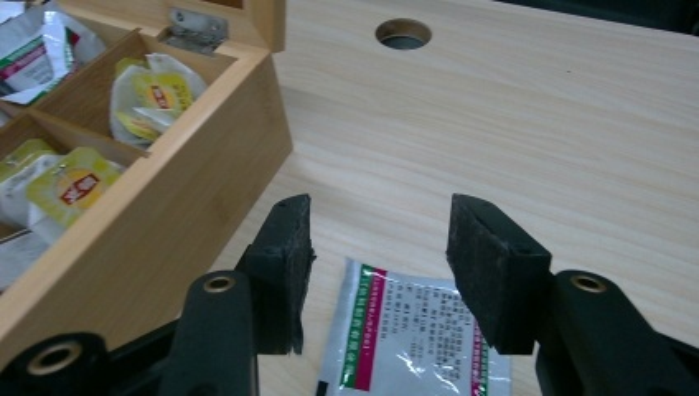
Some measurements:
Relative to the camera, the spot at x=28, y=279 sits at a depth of 114 mm.
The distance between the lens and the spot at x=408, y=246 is 199 mm.
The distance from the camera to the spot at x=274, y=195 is 221 mm.
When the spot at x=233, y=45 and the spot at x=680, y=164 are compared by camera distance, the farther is the spot at x=680, y=164.
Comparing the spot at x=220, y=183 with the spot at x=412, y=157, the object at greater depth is the spot at x=412, y=157.
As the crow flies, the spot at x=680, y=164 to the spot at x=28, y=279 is 331 mm.
